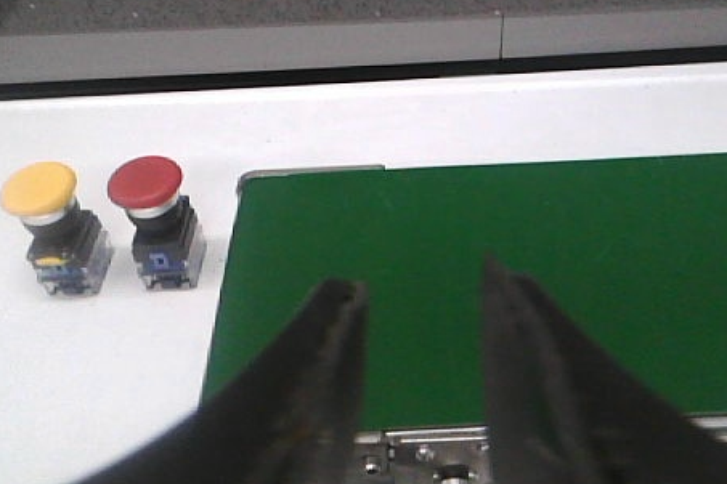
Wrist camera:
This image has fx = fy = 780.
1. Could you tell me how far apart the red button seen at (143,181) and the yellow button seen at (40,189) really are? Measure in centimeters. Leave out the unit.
5.2
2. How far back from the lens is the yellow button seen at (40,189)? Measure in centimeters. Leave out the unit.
41.3
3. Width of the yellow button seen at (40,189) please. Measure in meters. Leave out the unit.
0.037
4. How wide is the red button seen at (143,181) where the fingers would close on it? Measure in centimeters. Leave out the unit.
3.7
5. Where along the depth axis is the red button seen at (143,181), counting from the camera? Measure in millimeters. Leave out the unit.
416
